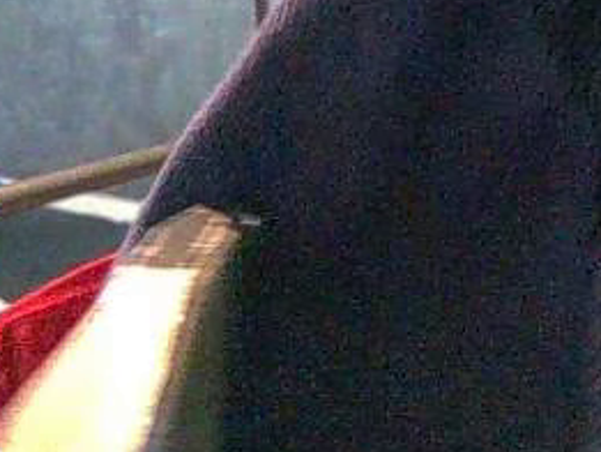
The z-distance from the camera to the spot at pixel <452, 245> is 9.9 cm.
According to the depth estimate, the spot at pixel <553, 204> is 9.1 cm from the camera.
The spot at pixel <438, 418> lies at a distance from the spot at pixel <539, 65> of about 4.1 cm.
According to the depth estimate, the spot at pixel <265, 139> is 10.0 cm from the camera.
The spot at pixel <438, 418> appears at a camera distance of 10.5 cm.
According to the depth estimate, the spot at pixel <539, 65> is 8.8 cm from the camera.
